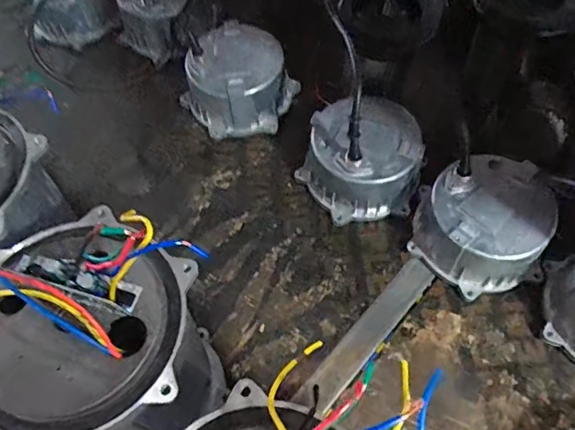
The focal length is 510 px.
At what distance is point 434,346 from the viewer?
1.838ft

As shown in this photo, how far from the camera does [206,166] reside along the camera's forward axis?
27.19 inches

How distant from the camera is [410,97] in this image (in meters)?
0.664

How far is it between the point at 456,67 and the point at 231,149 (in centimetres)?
31.9

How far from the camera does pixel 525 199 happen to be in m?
0.557

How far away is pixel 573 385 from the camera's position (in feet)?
1.750

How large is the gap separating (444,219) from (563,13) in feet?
0.975

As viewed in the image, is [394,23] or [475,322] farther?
[394,23]

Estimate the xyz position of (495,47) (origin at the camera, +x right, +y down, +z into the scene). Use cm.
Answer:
(26.2, -21.1, 63.9)

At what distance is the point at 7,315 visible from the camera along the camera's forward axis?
334mm

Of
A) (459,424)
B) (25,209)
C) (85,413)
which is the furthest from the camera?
(459,424)

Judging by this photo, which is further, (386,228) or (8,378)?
(386,228)

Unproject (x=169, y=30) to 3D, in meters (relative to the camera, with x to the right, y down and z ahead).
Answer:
(-0.170, -0.267, 0.731)

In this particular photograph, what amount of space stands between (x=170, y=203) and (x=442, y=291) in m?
0.353

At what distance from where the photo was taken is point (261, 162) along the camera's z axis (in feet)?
2.268

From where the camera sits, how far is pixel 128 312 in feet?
1.094

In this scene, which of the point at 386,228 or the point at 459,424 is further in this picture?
the point at 386,228

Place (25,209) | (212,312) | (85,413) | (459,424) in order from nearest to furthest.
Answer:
(85,413) → (25,209) → (459,424) → (212,312)

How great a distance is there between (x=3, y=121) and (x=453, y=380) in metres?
0.503

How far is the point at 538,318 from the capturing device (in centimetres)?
57.0

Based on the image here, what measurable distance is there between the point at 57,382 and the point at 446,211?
40.9 cm

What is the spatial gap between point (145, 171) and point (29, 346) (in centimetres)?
38.6

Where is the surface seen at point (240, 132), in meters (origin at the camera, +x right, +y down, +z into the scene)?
(-0.066, -0.116, 0.714)
